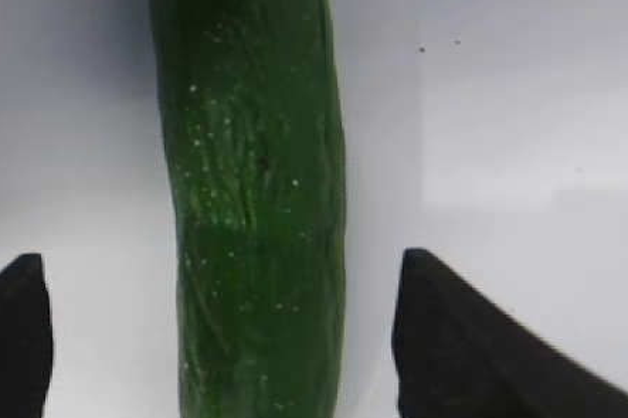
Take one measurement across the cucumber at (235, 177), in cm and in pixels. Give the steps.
Actual span ≈ 4.2 cm
Opposite edges: (171, 182), (345, 169)
Span in pixels = √((345 - 171)² + (182 - 169)²) = 174 px
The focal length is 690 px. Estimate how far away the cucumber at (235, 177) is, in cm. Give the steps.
Depth = focal length × actual span / span in pixels = 690 × 4.2 / 174 = 16.7 cm
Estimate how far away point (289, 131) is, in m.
0.156
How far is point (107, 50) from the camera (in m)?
0.195
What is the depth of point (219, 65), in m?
0.155
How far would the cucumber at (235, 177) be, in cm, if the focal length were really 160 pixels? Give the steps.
Depth = focal length × actual span / span in pixels = 160 × 4.2 / 174 = 3.9 cm
